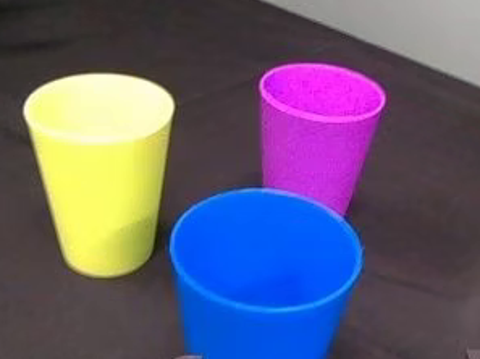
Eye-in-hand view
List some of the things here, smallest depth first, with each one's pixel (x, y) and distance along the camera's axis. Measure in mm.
yellow cup: [101, 139]; 254 mm
purple cup: [319, 120]; 295 mm

